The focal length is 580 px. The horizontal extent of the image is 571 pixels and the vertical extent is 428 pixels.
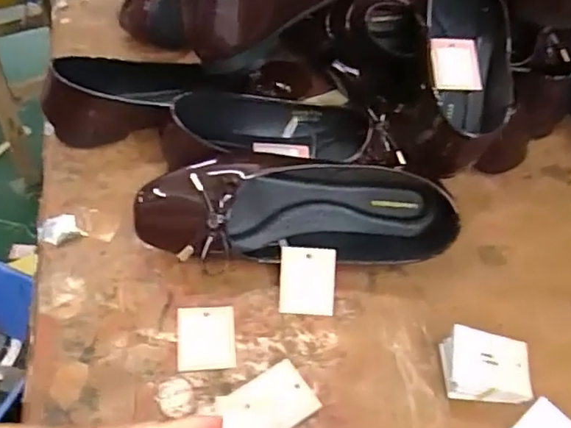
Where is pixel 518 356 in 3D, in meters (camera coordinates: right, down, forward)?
(0.158, 0.097, 0.390)

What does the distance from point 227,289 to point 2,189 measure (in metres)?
1.162

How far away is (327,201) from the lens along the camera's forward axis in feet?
1.519

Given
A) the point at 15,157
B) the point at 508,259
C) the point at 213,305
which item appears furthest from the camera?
the point at 15,157

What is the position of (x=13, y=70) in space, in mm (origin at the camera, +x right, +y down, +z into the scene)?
(-831, -437, 1779)

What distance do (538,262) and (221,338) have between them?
10.61 inches

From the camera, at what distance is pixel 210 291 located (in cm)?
44.1

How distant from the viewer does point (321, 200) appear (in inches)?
18.22

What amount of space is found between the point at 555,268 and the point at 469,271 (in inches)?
3.01

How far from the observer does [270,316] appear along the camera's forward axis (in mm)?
430

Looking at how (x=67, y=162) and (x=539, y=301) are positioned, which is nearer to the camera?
(x=539, y=301)

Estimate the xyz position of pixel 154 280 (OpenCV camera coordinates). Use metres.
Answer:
(-0.100, 0.051, 0.445)

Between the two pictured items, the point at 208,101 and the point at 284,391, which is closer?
the point at 284,391

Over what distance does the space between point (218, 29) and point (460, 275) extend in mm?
283

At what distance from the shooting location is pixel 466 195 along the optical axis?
52.2 cm

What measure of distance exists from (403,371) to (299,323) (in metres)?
0.082

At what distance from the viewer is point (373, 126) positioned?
0.504m

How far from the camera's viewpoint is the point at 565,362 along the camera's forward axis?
1.384 feet

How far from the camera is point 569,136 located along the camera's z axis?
0.585m

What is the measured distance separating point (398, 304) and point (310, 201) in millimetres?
106

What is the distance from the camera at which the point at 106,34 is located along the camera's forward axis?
64.3 cm

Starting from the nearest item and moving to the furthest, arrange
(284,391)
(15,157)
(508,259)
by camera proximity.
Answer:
(284,391) → (508,259) → (15,157)

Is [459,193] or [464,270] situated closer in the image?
[464,270]
